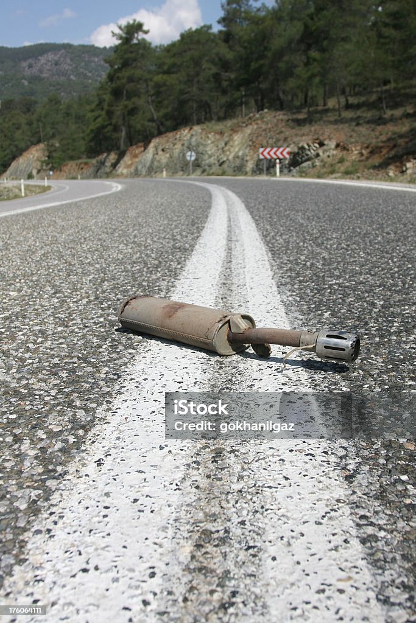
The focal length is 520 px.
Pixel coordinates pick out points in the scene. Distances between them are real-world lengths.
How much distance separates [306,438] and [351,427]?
0.51 ft

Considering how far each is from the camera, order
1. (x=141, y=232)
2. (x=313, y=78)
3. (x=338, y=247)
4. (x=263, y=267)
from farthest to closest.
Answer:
(x=313, y=78) → (x=141, y=232) → (x=338, y=247) → (x=263, y=267)

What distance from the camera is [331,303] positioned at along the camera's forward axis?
2820mm

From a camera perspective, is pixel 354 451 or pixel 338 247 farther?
pixel 338 247

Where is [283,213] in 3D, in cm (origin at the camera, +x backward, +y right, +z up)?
(-742, 109, 141)

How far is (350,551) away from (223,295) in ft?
6.82

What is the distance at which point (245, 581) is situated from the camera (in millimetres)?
981

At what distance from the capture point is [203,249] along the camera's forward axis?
459 centimetres

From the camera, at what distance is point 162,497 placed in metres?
1.22

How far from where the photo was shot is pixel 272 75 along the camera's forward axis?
45.6m

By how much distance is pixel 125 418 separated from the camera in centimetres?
161

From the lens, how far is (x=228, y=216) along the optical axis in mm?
7238

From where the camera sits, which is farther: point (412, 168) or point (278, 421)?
point (412, 168)

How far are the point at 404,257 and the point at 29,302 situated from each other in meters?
2.77

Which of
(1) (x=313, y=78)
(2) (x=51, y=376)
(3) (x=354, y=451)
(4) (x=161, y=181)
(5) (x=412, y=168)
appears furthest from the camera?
(1) (x=313, y=78)

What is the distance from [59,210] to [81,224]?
2.94 meters

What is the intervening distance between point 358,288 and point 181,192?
35.5 ft

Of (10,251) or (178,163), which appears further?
(178,163)

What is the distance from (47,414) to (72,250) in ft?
10.9

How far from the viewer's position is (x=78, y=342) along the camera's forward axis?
90.2 inches

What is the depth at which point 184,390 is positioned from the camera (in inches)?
70.9

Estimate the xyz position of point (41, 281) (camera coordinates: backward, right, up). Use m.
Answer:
(-3.53, -1.14, 0.21)

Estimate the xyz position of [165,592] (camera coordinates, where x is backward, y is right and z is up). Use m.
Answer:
(-0.96, -0.08, -0.52)
